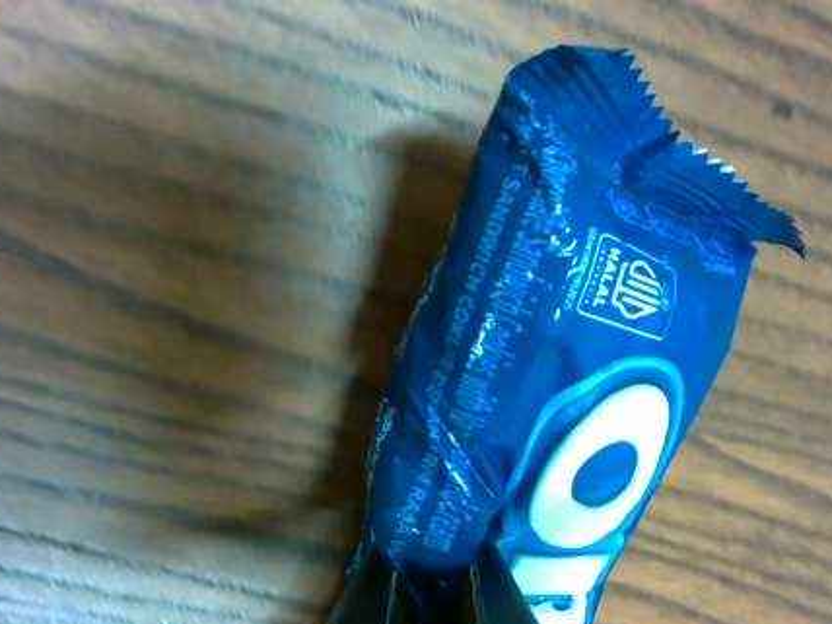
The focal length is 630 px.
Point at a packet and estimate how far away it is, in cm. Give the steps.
Position in the image: (564, 346)
Edge pixels: (462, 569), (672, 130)
Apparent span = sqrt((672 - 462)^2 + (569 - 130)^2) = 487 px
Actual span ≈ 6.4 cm
Depth = focal length * actual span / apparent span = 630 * 6.4 / 487 = 8.3 cm
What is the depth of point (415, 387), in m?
0.08
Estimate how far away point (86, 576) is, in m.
0.10
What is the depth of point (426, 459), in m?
0.08
